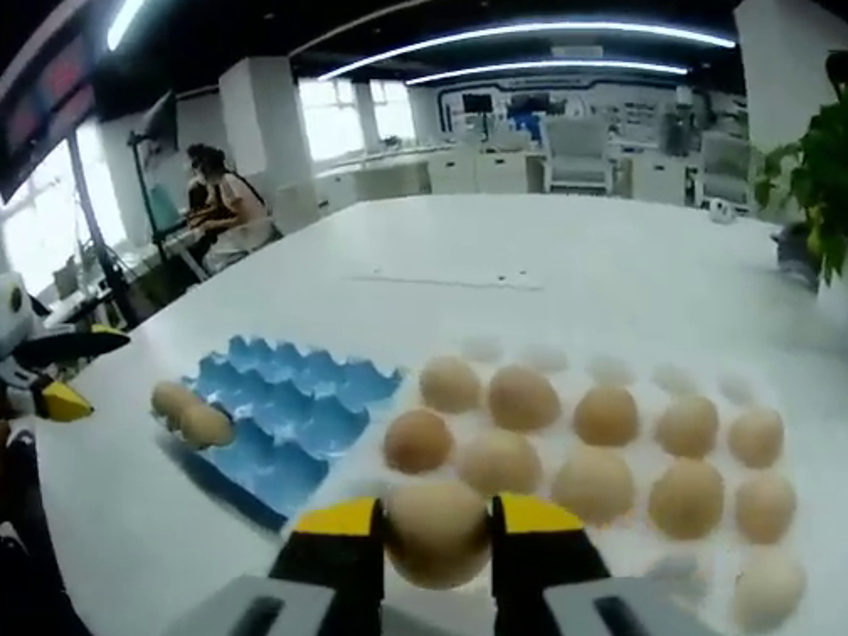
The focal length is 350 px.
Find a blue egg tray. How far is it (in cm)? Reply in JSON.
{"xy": [296, 404], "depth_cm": 26.1}
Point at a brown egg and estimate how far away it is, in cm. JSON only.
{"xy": [418, 443], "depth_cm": 18.9}
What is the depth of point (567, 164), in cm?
213.0
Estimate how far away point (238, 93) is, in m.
2.950
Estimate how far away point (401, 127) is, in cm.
606.1
